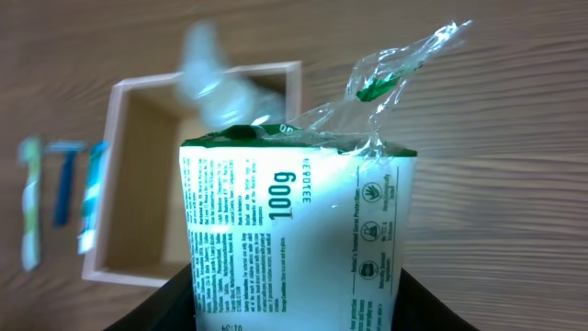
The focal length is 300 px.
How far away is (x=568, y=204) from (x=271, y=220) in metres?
0.329

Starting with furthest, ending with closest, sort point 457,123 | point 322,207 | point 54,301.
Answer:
point 54,301
point 457,123
point 322,207

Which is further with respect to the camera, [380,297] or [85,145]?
[85,145]

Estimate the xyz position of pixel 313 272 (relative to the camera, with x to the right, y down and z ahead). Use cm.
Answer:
(0.5, 2.4, 6.6)

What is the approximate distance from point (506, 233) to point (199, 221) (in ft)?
1.020

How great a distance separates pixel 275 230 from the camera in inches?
2.53

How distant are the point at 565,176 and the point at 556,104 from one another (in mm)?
72

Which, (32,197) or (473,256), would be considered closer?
(473,256)

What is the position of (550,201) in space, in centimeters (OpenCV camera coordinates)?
(24.0, 3.5, 27.3)

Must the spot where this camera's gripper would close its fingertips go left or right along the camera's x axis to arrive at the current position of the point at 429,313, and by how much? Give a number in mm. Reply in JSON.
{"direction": "right", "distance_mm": 28}

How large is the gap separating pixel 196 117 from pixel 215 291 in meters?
0.345

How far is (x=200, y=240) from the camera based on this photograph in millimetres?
66

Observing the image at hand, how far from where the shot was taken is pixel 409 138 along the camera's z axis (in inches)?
12.45

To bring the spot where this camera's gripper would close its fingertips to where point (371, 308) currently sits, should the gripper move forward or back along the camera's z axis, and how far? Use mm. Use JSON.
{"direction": "back", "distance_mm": 27}

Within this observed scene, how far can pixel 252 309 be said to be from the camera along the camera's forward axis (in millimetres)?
69

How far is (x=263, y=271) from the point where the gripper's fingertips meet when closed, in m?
0.031

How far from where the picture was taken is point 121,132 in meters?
0.293

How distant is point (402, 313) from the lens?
2.65 inches

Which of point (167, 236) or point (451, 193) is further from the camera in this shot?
point (167, 236)

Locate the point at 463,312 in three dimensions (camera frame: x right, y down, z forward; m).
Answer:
(0.159, 0.137, 0.273)

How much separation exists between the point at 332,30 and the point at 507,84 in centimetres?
20.0

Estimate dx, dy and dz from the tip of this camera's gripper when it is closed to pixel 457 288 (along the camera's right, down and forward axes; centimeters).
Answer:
(15.6, 8.2, 18.3)

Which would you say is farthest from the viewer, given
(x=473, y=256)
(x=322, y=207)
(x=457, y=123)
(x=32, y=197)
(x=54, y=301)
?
(x=32, y=197)

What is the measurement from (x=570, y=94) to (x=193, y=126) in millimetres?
409

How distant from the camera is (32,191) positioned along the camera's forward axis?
43.0cm

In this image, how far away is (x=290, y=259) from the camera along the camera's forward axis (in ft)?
0.216

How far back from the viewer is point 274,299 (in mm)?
68
